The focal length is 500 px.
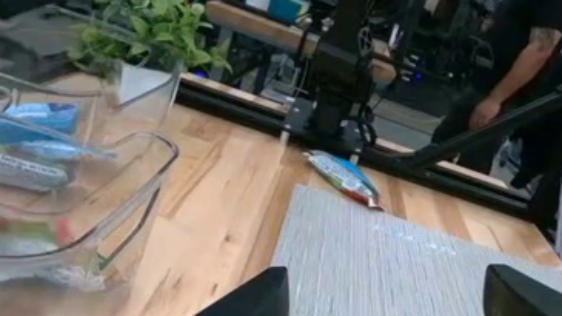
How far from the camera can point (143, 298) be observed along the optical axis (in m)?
0.35

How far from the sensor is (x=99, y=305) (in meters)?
0.33

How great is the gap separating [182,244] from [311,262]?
0.12 m

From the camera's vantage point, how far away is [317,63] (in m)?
0.70

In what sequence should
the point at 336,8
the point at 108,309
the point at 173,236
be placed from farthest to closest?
the point at 336,8, the point at 173,236, the point at 108,309

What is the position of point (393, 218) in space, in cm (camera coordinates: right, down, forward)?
(13.7, 7.3, 59.4)

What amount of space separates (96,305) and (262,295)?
272mm

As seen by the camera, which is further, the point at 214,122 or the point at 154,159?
the point at 214,122

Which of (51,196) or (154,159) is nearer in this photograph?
(51,196)

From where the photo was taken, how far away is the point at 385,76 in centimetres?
72.5

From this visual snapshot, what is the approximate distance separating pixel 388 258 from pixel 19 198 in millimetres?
334

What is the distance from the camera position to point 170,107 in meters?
0.67

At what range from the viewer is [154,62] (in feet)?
2.05

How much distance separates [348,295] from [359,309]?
1.9cm

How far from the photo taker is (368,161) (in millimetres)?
741

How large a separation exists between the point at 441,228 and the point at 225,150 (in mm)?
290

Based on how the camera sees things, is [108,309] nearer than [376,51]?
Yes

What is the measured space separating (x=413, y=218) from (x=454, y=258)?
0.09 m

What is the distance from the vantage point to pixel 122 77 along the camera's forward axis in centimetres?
62.7

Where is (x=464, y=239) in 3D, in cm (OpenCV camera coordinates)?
(23.0, 10.2, 59.7)

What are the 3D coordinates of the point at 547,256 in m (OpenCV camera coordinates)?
(0.364, 0.133, 0.632)

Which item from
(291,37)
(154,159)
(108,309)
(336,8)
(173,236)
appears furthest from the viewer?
(291,37)

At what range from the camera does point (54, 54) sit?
0.66 meters
